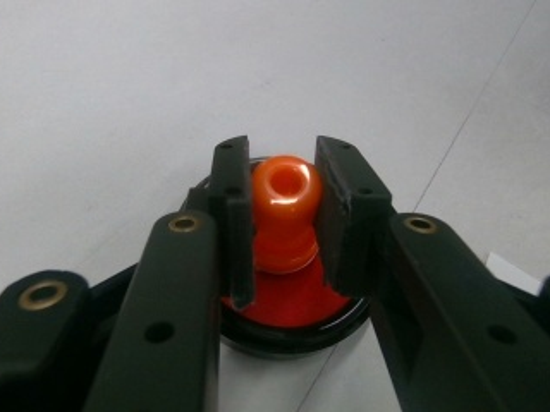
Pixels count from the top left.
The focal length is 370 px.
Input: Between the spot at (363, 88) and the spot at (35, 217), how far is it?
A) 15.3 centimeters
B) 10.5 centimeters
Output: A)
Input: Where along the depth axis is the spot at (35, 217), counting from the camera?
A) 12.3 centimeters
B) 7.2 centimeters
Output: A)
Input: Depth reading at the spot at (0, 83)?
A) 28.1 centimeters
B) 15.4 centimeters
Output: B)
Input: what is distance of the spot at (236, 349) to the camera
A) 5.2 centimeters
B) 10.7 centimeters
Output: B)
